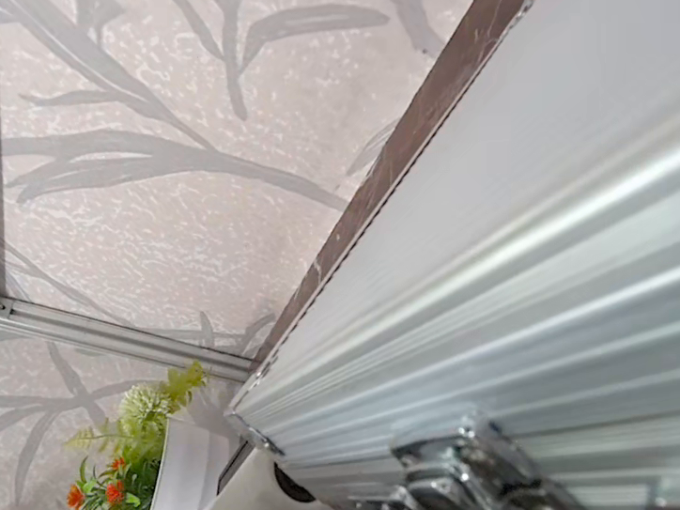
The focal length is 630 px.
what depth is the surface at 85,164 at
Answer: Approximately 0.701 m
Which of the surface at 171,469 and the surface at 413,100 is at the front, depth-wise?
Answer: The surface at 413,100
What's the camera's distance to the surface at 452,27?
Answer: Approximately 0.548 m
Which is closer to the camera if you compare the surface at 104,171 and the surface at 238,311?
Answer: The surface at 104,171
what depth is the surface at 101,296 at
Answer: Approximately 0.890 m
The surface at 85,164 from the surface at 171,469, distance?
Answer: Approximately 0.318 m
